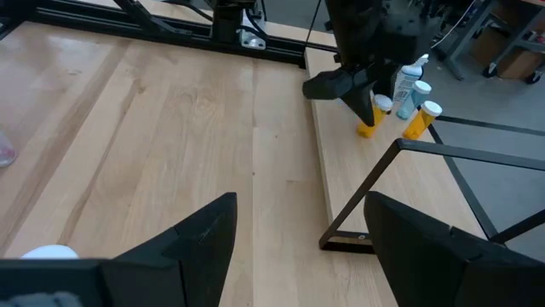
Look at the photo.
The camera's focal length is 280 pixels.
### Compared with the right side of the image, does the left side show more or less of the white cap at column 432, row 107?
less

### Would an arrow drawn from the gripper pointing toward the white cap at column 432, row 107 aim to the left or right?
right

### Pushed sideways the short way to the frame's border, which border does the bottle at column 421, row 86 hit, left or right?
right

